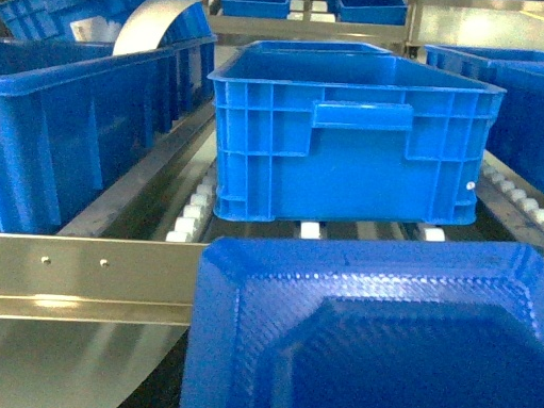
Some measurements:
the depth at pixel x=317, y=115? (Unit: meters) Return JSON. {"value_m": 0.426}
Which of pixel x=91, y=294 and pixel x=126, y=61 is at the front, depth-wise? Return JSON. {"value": "pixel x=91, y=294"}
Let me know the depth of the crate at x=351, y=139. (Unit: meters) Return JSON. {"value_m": 0.452}
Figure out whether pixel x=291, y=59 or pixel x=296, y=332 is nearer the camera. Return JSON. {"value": "pixel x=296, y=332"}
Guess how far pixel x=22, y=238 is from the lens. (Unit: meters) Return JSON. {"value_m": 0.423}
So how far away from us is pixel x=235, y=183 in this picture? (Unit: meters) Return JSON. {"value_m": 0.478}
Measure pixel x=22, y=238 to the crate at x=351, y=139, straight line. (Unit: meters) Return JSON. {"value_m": 0.334}
